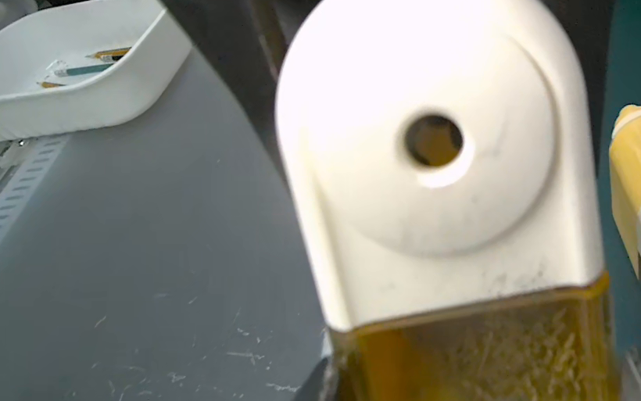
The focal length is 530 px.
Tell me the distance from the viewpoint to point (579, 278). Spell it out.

Eight centimetres.

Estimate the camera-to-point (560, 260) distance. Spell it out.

Eight centimetres.

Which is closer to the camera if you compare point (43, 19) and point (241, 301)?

Point (241, 301).

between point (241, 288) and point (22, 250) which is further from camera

Point (22, 250).

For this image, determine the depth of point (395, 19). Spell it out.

Seven centimetres.

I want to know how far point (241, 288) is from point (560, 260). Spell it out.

Thirty-seven centimetres.

